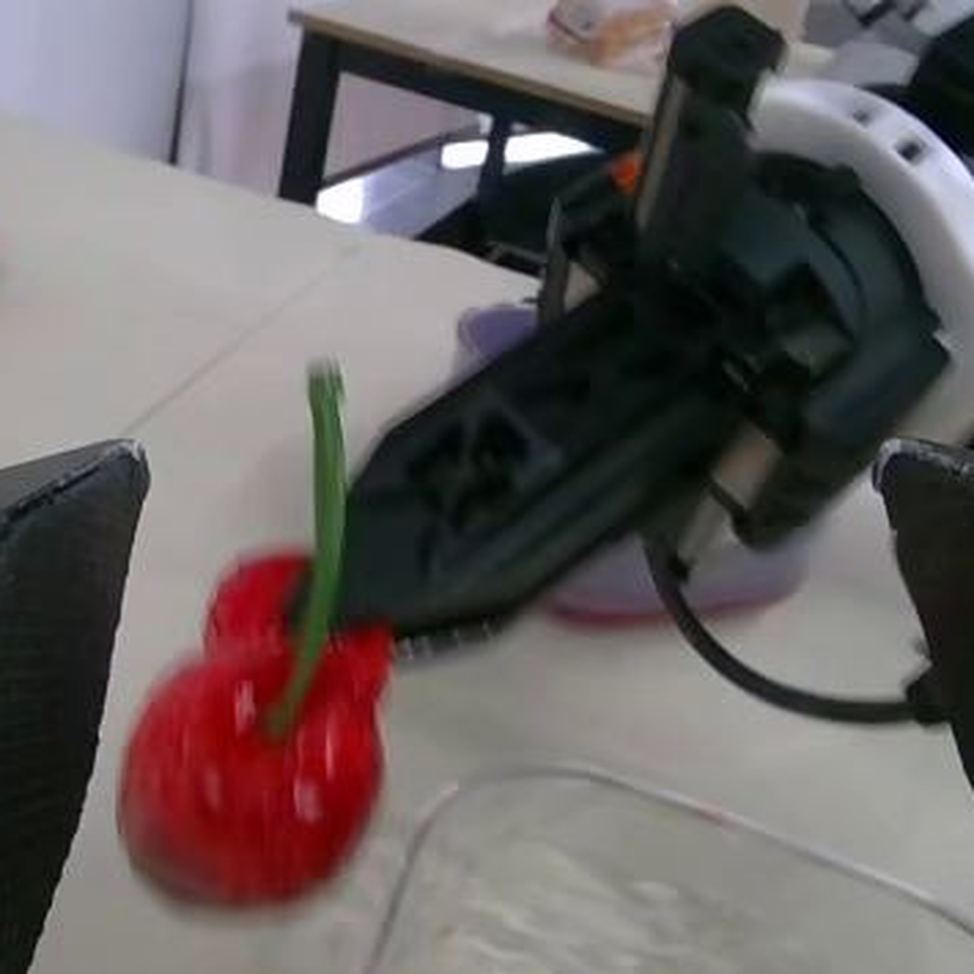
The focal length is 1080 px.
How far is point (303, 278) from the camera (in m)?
0.661
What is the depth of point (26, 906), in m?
0.073
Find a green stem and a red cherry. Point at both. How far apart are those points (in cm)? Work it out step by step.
Green stem: pixel (319, 640), depth ~ 12.4 cm
Red cherry: pixel (240, 818), depth ~ 11.3 cm
Gap across the image ~ 1.8 cm
Depth gap = 12.4 - 11.3 = 1.1 cm
Distance = sqrt(gap across the image**2 + depth gap**2) = sqrt(1.8**2 + 1.1**2) = 2.1 cm
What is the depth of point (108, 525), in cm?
9.0
